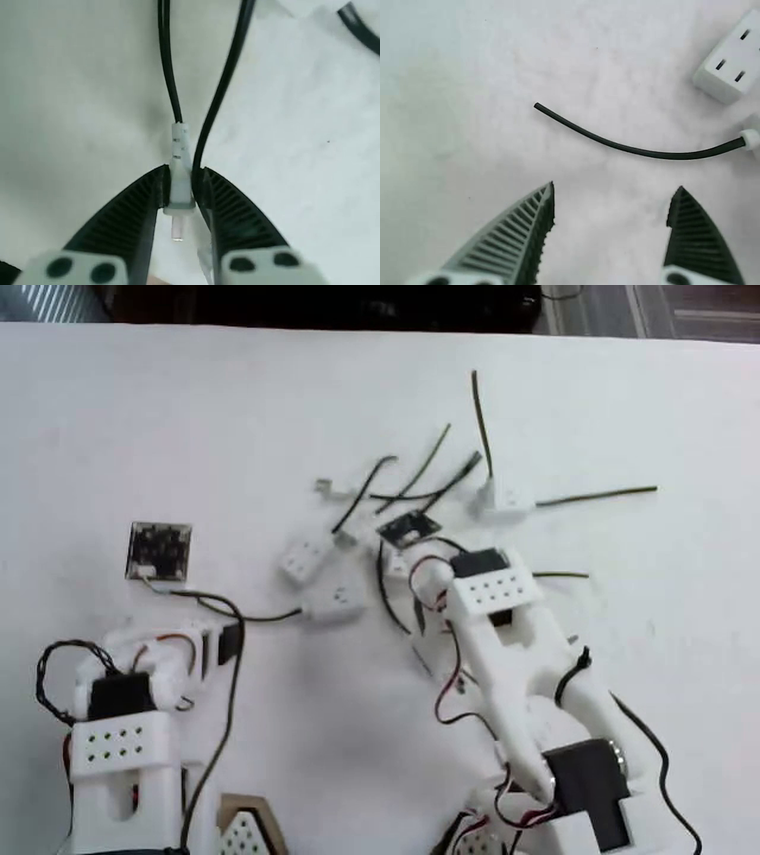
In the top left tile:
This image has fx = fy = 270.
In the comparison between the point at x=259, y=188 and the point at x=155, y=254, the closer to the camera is the point at x=259, y=188.
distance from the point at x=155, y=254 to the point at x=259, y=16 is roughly 155 millimetres
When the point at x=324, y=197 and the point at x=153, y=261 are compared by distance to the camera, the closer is the point at x=324, y=197.
